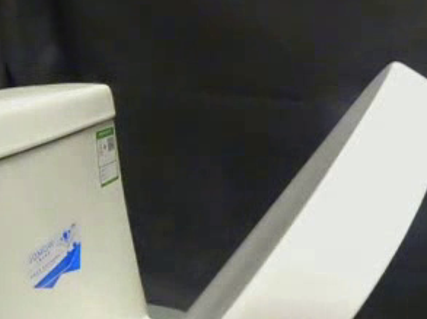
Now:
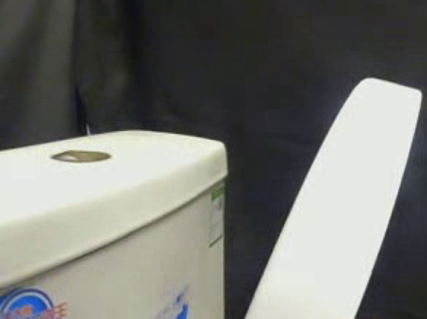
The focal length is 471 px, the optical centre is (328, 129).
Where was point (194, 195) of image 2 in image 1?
[71, 131]
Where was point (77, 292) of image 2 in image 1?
out of view
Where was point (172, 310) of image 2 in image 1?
[60, 247]
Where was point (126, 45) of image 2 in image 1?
[50, 20]
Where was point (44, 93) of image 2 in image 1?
out of view
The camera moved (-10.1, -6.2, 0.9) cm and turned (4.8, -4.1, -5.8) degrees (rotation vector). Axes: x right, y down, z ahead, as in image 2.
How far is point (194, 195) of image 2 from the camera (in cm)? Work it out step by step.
In image 1: (71, 131)
Lens distortion: too large to triangulate
Estimated depth ≈ 45.7 cm
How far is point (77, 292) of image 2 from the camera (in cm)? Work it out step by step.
In image 1: out of view, so can't triangulate
Estimated depth ≈ 27.8 cm
